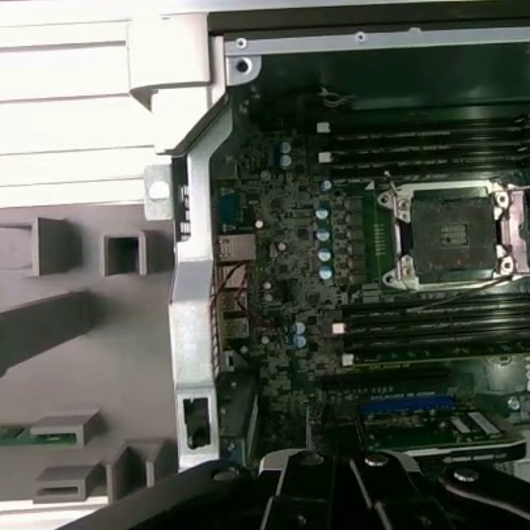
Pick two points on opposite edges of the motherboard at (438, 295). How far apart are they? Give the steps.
True size ≈ 23.2 cm
Edges: (435, 469), (442, 109)
Size in the image = sqrt((442 - 435)^2 + (469 - 109)^2) = 360 px
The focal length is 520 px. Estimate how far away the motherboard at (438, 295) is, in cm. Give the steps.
Depth = focal length * true size / size in the image = 520 * 23.2 / 360 = 33.5 cm
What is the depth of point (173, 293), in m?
0.214
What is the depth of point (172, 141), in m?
0.216
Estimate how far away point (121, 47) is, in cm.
38.5
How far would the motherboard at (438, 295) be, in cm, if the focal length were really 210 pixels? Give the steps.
Depth = focal length * true size / size in the image = 210 * 23.2 / 360 = 13.5 cm
